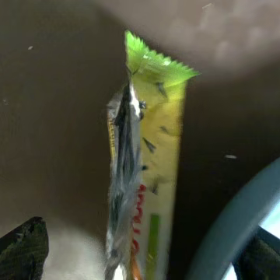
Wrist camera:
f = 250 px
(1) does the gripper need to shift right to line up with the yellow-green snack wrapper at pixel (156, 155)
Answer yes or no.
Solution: yes
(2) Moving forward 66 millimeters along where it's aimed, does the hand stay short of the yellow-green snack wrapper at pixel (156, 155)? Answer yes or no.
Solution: no
